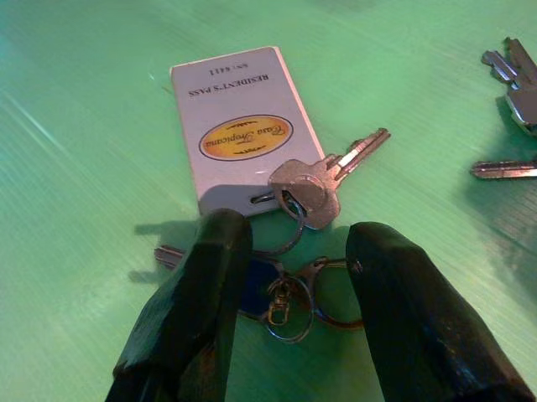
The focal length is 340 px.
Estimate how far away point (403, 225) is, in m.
0.12
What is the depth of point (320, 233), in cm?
11.7
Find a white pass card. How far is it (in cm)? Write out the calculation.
Position in the image: (238, 126)
Endpoints: (186, 146), (307, 119)
Span in pixels = sqrt((307 - 186)**2 + (146 - 119)**2) = 124 px
Actual span ~ 4.9 cm
Depth = focal length * actual span / span in pixels = 340 * 4.9 / 124 = 13.4 cm
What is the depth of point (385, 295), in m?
0.07
